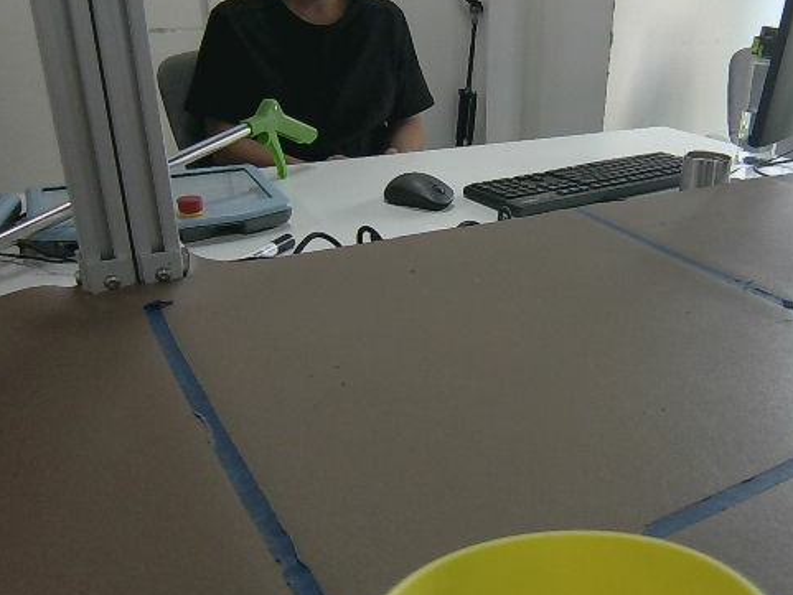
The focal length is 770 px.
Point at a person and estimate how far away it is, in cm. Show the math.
Position in the image: (322, 53)
Opposite edges: (200, 46), (414, 46)
Span in pixels = 414 - 200 = 214 px
Actual span ≈ 46.0 cm
Depth = focal length × actual span / span in pixels = 770 × 46.0 / 214 = 165.5 cm
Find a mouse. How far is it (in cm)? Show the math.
Position in the image: (419, 190)
Opposite edges: (385, 186), (454, 195)
Span in pixels = √((454 - 385)² + (195 - 186)²) = 70 px
Actual span ≈ 10.0 cm
Depth = focal length × actual span / span in pixels = 770 × 10.0 / 70 = 110.0 cm
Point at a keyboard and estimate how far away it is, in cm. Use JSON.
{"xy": [586, 183], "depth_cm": 116.7}
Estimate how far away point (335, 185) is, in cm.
118.2
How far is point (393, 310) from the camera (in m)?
0.532
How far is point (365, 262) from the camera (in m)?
0.616
